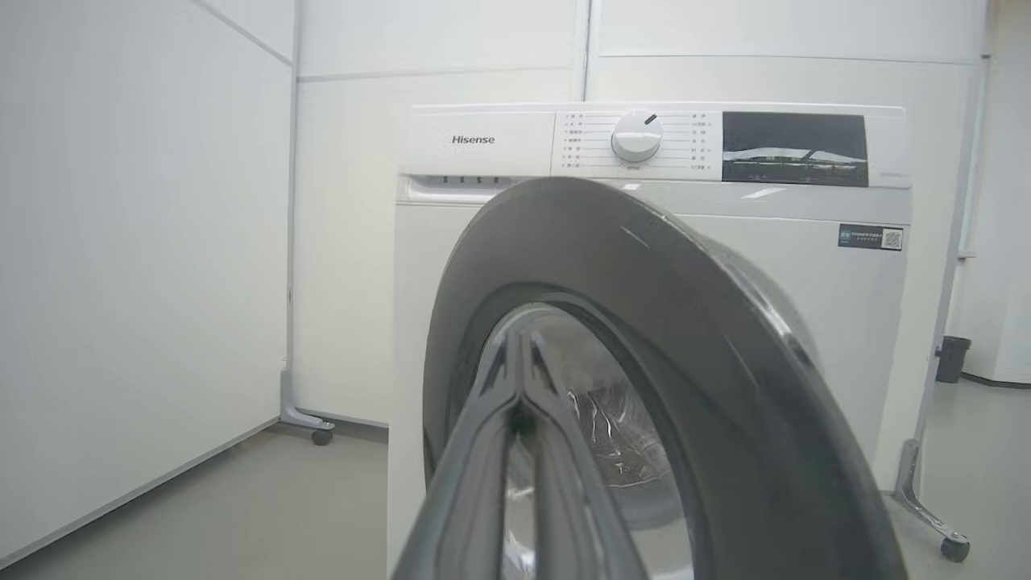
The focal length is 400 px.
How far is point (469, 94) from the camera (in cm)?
110.4
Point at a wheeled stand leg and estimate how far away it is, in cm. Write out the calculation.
Location: (291, 416)
Endpoints: (280, 390), (325, 444)
Apparent size = sqrt((325 - 280)^2 + (444 - 390)^2) = 70 px
Real size: about 23.3 cm
Distance from the camera = focal length * real size / apparent size = 400 * 23.3 / 70 = 133.1 cm
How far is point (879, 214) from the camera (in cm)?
42.7
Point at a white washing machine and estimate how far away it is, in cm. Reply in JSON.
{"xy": [778, 176], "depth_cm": 44.6}
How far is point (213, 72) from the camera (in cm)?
93.3
